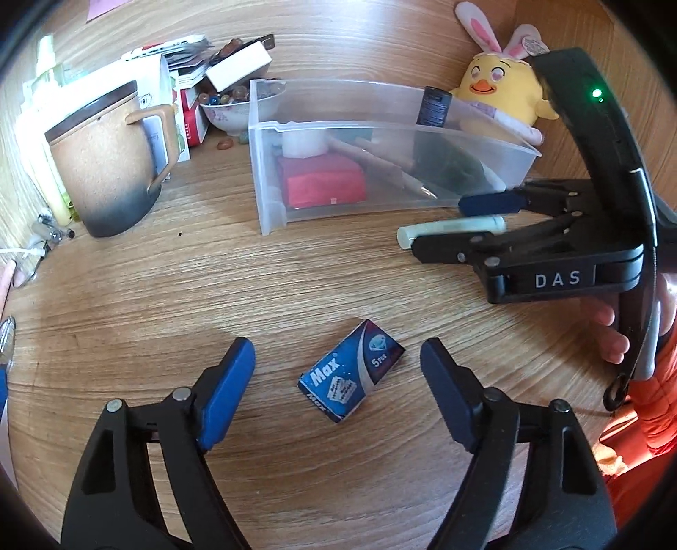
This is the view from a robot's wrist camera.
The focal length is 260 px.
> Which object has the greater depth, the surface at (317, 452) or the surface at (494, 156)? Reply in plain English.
The surface at (494, 156) is more distant.
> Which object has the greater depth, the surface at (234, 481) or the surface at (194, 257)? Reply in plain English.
The surface at (194, 257) is more distant.
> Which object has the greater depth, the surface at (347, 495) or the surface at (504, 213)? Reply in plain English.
The surface at (504, 213) is more distant.
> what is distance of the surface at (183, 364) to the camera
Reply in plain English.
11.1 cm, roughly.
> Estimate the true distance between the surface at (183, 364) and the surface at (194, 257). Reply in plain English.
Close to 7.4 cm.
